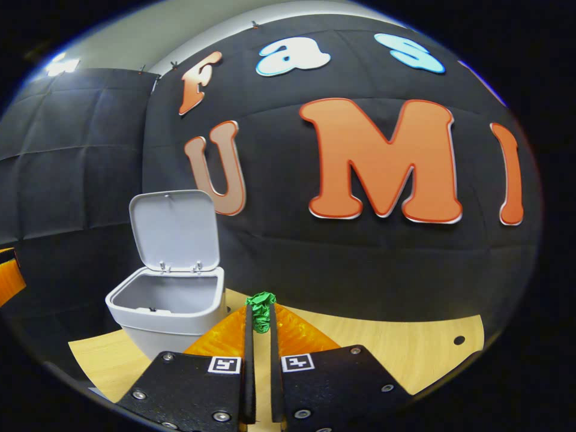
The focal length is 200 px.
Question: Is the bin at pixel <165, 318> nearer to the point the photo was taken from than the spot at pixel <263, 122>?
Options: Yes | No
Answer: Yes

